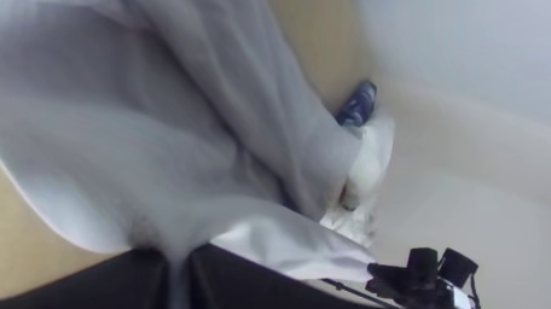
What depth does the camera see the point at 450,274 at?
63.9 cm.
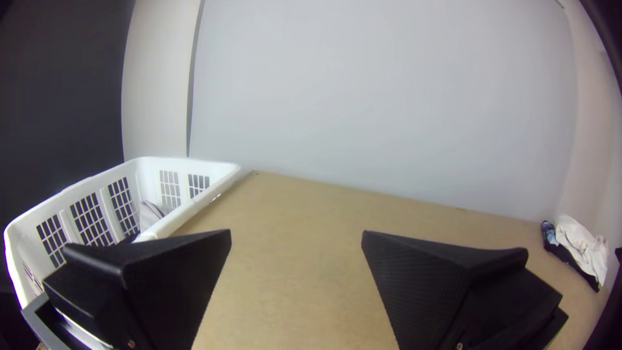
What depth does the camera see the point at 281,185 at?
49.6 cm.
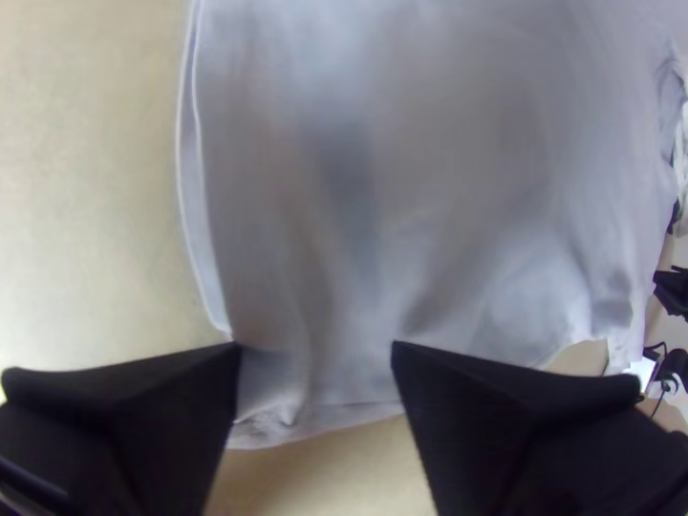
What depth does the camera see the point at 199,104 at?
8.8 cm.
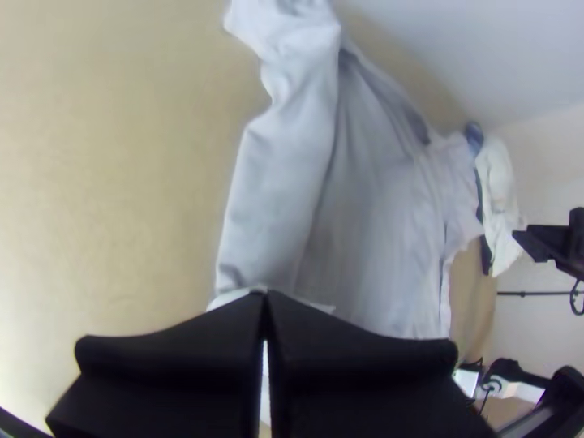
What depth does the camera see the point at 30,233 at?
13.1 cm.
